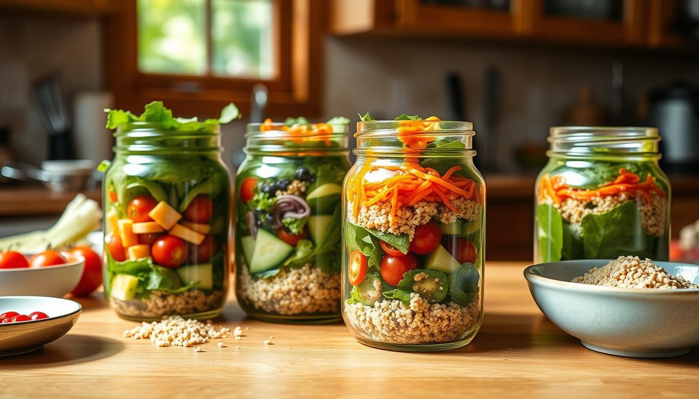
Q: Is the cherry tomato at (88, 271) nearer to the camera than the jar with salad at (413, 235), or the other way round?
A: jar with salad
Q: Distance between the cherry tomato at (88, 271) and the cucumber slice at (268, 252) please
Use centimetres.
A: 16.6
Q: I need the actual distance from the jar with salad at (413, 235) to point (170, 231), not the on-screen one. Use centimetres.
A: 16.4
Q: How far from the camera would you say the cucumber slice at (268, 252) is, in centimetres?
A: 68.7
Q: Depth reading at point (284, 168), in centimetres?
A: 69.3
Q: Please compute the straight-line distance between point (575, 305) and point (307, 319). Use centimetres.
A: 17.5
